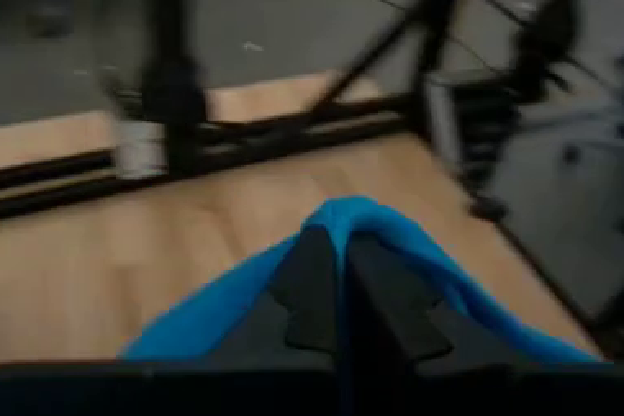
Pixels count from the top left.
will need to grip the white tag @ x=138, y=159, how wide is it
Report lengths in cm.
6.1 cm.

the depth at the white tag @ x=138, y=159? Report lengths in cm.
71.1 cm.

